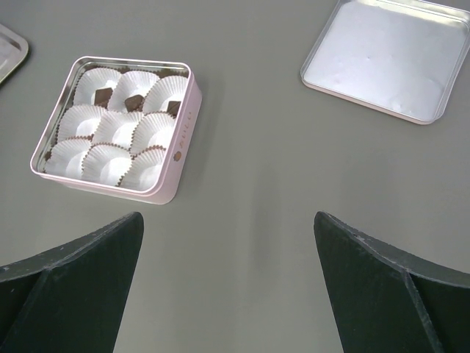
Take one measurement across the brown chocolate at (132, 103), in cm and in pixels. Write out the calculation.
Physical size ≈ 2.7 cm
Endpoints: (125, 106), (143, 100)
Size in the image = √((143 − 125)² + (106 − 100)²) = 19 px
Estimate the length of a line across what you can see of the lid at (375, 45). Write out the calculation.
Physical size ≈ 18.6 cm
Endpoints: (324, 28), (457, 72)
Size in the image = √((457 − 324)² + (72 − 28)²) = 140 px
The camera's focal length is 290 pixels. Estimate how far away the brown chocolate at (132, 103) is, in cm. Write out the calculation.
Distance from the camera = focal length × physical size ÷ size in the image = 290 × 2.7 ÷ 19 = 41.2 cm
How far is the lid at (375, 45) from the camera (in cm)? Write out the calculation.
Distance from the camera = focal length × physical size ÷ size in the image = 290 × 18.6 ÷ 140 = 38.5 cm
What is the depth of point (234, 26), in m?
0.46
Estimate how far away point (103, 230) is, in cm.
11.2
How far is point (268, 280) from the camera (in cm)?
32.4
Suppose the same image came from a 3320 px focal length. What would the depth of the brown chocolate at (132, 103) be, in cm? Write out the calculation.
Distance from the camera = focal length × physical size ÷ size in the image = 3320 × 2.7 ÷ 19 = 471.8 cm
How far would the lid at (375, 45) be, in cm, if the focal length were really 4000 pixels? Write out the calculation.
Distance from the camera = focal length × physical size ÷ size in the image = 4000 × 18.6 ÷ 140 = 531.4 cm
